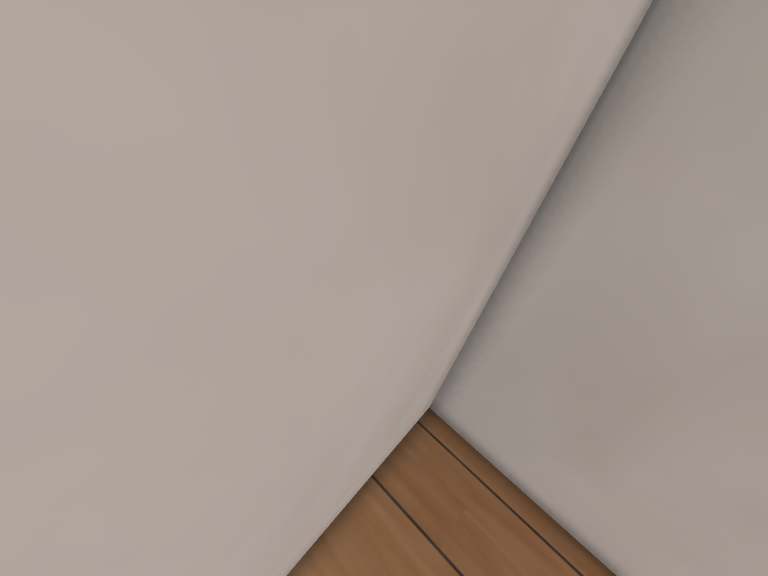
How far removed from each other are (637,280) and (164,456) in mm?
339

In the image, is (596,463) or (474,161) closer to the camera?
(474,161)

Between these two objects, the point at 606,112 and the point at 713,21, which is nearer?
the point at 713,21

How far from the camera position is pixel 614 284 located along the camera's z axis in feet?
0.93

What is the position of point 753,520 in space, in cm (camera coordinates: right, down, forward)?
(35.9, 22.6, 30.4)

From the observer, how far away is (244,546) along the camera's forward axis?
199 millimetres

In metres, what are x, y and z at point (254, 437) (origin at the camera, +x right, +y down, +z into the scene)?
(-0.051, 0.058, 0.122)

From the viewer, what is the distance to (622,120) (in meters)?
0.23

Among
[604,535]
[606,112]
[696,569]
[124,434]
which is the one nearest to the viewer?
[124,434]

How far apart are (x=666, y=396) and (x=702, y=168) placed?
21.5 cm

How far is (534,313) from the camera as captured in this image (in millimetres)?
358

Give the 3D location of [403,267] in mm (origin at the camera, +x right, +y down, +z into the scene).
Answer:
(9, -9, 137)

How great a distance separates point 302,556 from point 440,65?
614 mm

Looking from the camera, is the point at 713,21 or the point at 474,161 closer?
the point at 474,161

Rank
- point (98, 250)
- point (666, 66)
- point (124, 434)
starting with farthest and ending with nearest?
point (666, 66)
point (124, 434)
point (98, 250)

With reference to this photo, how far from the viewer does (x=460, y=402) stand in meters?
0.56

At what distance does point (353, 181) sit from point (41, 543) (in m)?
0.11

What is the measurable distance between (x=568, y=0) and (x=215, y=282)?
0.15m

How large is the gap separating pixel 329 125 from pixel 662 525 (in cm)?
57.5

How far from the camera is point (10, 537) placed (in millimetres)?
64

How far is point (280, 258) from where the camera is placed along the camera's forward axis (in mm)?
77

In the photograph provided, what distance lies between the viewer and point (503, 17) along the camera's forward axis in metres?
0.09

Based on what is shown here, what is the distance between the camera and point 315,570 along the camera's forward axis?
0.46 metres
